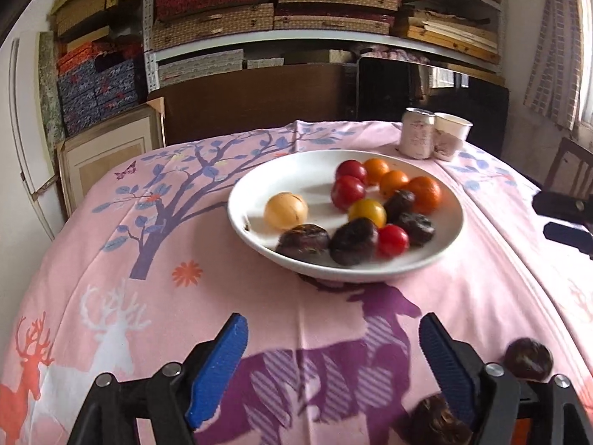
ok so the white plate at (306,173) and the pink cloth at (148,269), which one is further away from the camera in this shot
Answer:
The white plate.
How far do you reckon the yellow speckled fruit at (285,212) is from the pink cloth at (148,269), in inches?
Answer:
6.2 in.
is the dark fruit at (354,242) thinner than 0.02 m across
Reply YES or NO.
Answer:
NO.
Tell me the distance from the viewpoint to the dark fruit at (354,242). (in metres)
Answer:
0.210 m.
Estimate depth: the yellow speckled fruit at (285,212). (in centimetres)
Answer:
24.4 cm.
